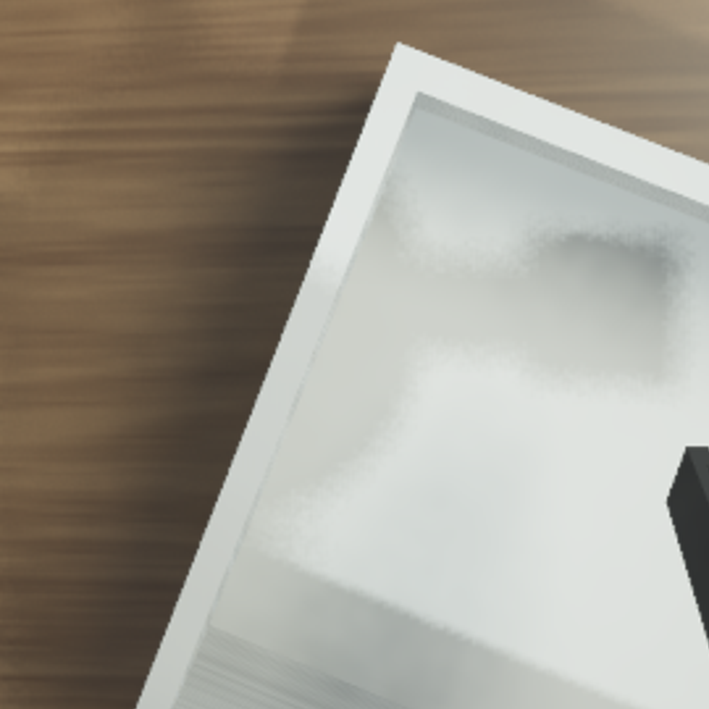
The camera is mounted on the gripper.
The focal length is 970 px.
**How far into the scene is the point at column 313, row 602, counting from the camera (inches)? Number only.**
7.9

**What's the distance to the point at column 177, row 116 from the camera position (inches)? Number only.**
7.3

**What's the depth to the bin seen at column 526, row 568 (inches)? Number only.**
7.8

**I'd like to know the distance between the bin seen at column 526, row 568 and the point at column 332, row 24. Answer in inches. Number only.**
4.5

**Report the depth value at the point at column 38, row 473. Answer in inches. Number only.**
8.0

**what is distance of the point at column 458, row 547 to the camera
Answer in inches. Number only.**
7.8

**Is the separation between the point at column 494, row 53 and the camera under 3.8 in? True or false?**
False.

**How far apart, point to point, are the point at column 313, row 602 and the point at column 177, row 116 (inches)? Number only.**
4.0

